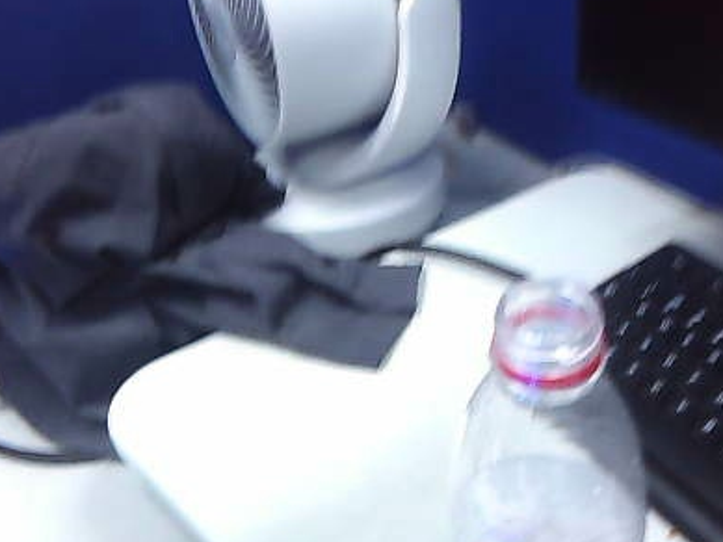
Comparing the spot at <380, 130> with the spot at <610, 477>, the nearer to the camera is the spot at <610, 477>.
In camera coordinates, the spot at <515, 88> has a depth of 83.2 cm.
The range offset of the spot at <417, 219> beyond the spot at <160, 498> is 16.3 cm.
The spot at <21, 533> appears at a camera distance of 54.0 cm.
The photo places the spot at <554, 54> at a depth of 76.1 cm.
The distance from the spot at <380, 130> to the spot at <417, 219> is 8.8 cm.
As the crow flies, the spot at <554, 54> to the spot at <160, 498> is 50.3 cm.
